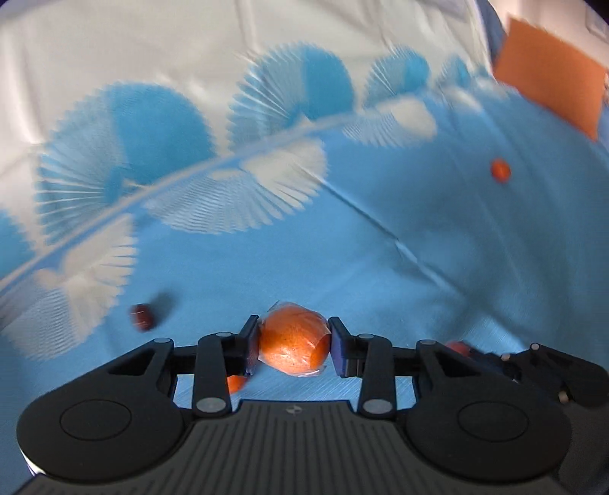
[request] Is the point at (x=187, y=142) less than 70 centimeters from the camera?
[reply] yes
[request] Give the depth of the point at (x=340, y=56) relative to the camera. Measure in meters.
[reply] Roughly 0.416 meters from the viewpoint.
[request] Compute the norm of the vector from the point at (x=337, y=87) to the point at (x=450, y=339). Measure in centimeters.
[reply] It comes to 44.5 centimeters.
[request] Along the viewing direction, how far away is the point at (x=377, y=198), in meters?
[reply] It's 0.337 meters away.
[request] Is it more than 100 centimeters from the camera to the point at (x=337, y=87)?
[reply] no
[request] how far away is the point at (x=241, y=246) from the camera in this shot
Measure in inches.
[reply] 11.9 inches or so.
